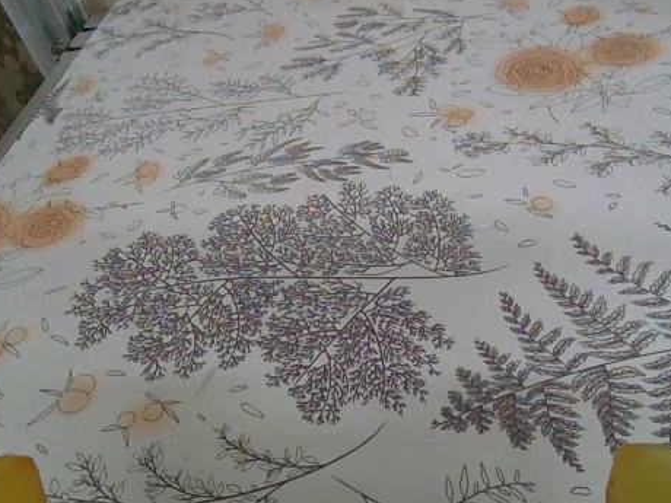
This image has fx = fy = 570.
distance camera the point at (x=296, y=41)
I need it in millimeters. A rough figure will do. Spell it out.
=> Three hundred thirty-three millimetres.
Determine the distance from the point at (x=10, y=289) to the point at (x=588, y=12). I need it in millimeters. A rough figure will do. Spell it out.
=> Three hundred fourteen millimetres.
Check whether the distance from the camera to the point at (x=21, y=429) exceeds 80 millimetres. (yes/no)
=> Yes.
Is the point at (x=53, y=226) more than 150 millimetres from where the picture was taken? (yes/no)
=> Yes.
Report the depth value at the point at (x=356, y=158). I need it in millimeters. A rough figure will do. Spell it out.
=> Two hundred fifty-three millimetres.
Taking depth into account, what's the distance between the point at (x=53, y=226) and the point at (x=587, y=156)? I need it in millimeters. A rough figure will do. Spell it out.
=> Two hundred thirty-one millimetres.
At what distance from the camera does the point at (x=10, y=289) appear? I need it in millimeters. A rough figure will do. Spell it out.
=> Two hundred twenty-eight millimetres.
From the camera, how far is the point at (x=588, y=12)? I need it in millimeters. A rough figure will do. Spell it out.
=> Three hundred nine millimetres.
